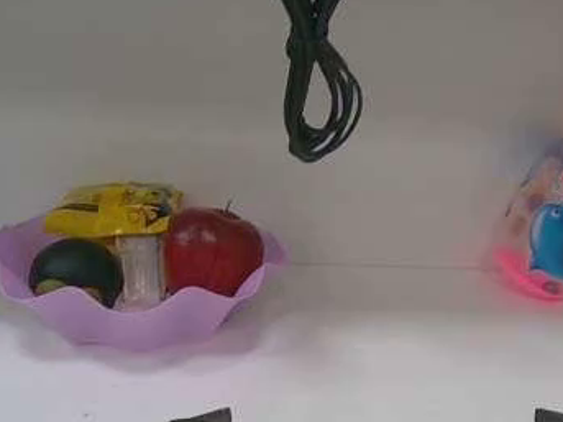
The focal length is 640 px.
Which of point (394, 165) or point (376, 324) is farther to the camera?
point (394, 165)

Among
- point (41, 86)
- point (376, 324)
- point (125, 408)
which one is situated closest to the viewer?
point (125, 408)

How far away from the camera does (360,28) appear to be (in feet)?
1.871

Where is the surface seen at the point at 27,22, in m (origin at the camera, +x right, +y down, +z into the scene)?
(-0.200, -0.149, 0.553)

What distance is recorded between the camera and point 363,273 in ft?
2.026

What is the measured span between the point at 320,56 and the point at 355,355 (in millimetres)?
229

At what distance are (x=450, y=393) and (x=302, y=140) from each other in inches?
8.03

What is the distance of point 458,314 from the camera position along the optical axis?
21.45 inches

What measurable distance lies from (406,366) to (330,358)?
5.6cm

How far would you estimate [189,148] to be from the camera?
0.593 m

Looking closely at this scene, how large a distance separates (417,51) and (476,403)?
1.041 ft

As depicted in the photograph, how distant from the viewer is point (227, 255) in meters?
0.481

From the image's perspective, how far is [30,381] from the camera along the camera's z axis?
413 millimetres

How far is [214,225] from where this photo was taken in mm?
486

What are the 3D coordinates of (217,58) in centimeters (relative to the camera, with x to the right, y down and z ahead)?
(-5.3, -12.8, 57.1)

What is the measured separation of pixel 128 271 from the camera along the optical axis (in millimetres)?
498

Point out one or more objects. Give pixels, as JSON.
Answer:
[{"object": "black cord", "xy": [314, 23]}, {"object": "bowl", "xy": [133, 306]}]

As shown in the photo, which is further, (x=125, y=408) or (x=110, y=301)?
(x=110, y=301)
